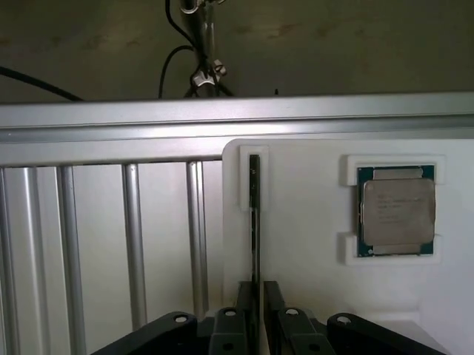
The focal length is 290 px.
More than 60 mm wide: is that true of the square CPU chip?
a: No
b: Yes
a
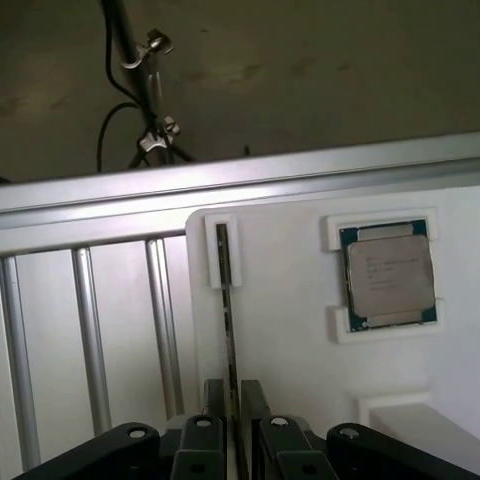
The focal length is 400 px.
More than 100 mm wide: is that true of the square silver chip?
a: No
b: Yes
a
